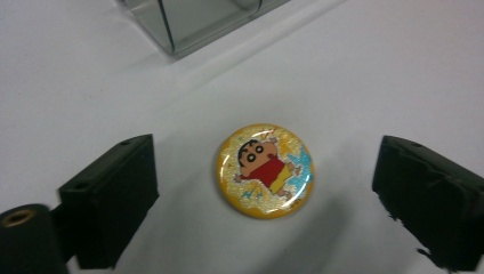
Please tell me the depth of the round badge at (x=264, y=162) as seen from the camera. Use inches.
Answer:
4.6 inches
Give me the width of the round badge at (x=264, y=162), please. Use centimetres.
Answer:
4.5 centimetres
